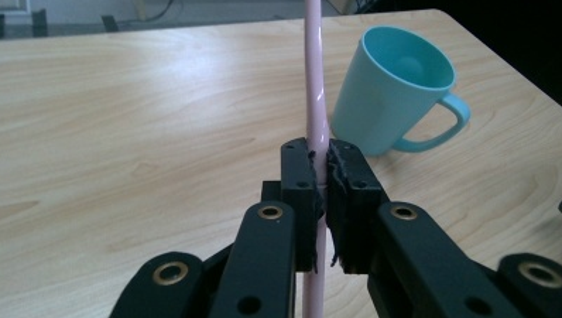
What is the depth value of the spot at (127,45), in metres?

0.340

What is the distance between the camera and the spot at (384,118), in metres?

0.265

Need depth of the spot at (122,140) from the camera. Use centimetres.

26.6

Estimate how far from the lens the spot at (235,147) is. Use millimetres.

289

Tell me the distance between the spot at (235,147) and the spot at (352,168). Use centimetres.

21.1

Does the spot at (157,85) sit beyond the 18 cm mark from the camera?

yes

